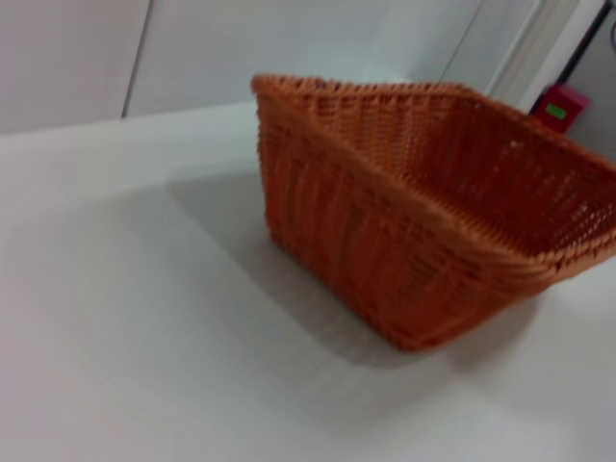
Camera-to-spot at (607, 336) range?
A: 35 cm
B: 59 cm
B

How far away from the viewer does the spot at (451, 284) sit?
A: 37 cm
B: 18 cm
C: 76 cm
A

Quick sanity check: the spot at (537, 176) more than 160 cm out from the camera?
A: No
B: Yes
A

